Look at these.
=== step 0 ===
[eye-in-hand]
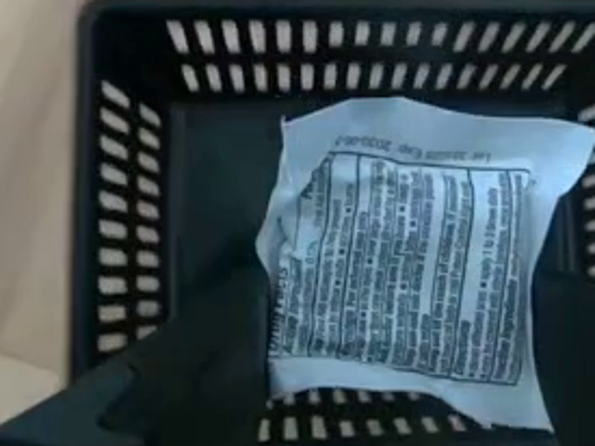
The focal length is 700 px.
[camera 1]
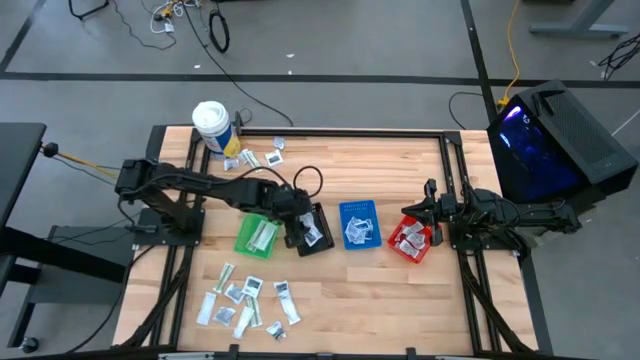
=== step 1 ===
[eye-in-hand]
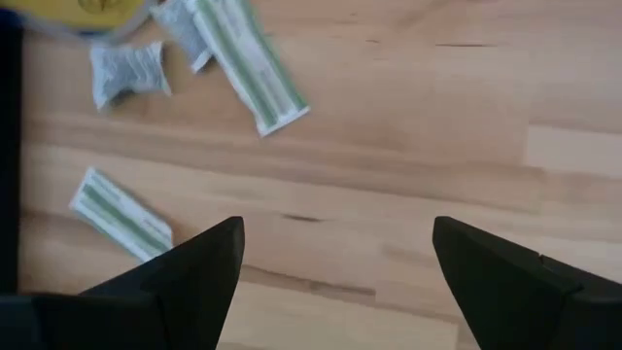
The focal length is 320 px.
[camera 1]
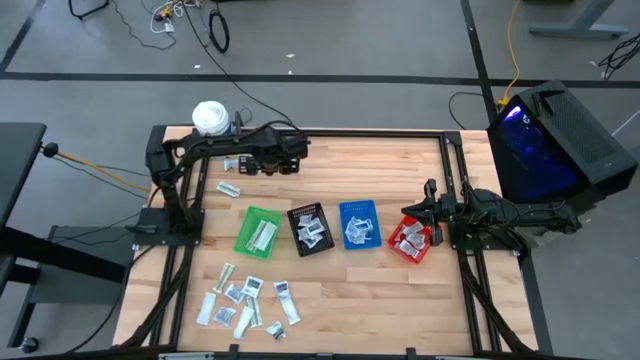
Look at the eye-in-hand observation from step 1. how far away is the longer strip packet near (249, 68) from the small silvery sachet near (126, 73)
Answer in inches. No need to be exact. 3 in
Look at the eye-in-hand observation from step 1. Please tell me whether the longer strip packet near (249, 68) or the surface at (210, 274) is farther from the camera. the longer strip packet near (249, 68)
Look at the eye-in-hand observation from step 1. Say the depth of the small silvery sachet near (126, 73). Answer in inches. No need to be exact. 8 in
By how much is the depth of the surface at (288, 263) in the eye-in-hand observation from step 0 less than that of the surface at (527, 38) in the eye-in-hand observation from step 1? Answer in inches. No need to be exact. 2 in
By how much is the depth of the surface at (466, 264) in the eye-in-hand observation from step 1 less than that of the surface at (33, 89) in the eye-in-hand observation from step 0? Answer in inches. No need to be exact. 5 in
